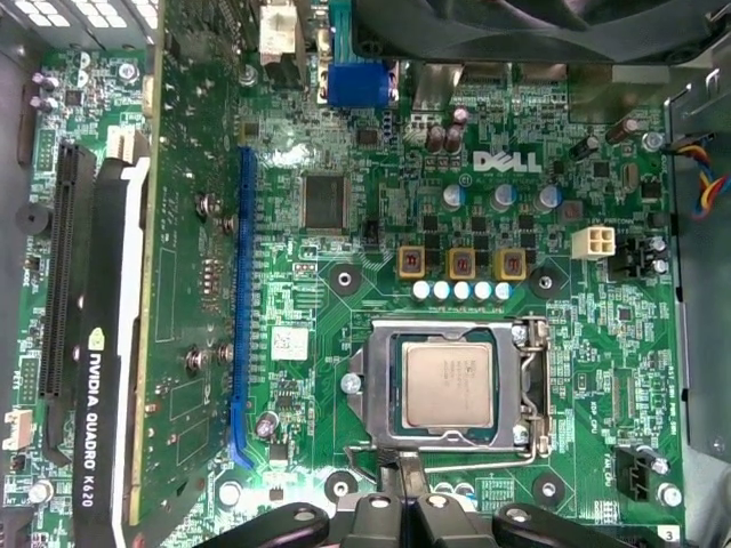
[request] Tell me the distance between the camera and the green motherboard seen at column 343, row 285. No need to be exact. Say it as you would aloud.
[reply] seventeen centimetres
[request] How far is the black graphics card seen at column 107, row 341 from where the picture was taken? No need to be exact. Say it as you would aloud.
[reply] nine centimetres
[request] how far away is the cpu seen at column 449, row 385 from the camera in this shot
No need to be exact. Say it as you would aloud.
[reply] sixteen centimetres
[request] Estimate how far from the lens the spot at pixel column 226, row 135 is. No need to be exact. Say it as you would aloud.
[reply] fourteen centimetres
